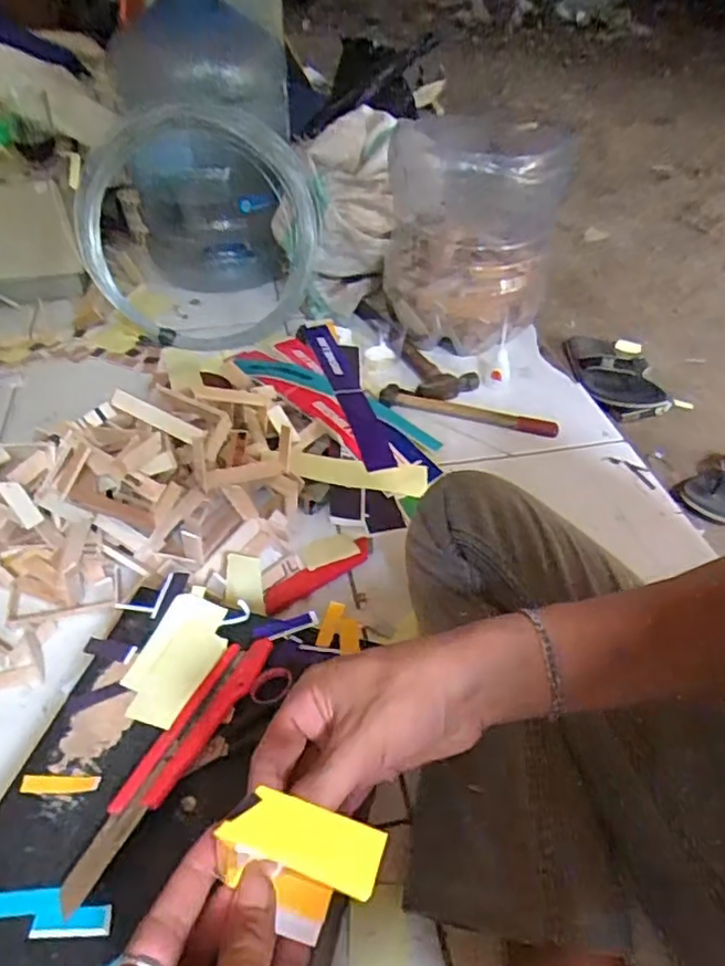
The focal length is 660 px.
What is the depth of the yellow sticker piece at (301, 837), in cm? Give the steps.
Opposite edges: (224, 820), (377, 878)
True size across the line of sight: about 5.2 cm
Size in the image = sqrt((377 - 224)^2 + (878 - 820)^2) = 164 px
Depth = focal length * true size / size in the image = 660 * 5.2 / 164 = 20.9 cm
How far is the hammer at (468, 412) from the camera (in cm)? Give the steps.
Opposite edges: (379, 393), (559, 429)
True size across the line of sight: about 24.9 cm
Size in the image = sqrt((559 - 379)^2 + (429 - 393)^2) = 184 px
Depth = focal length * true size / size in the image = 660 * 24.9 / 184 = 89.3 cm
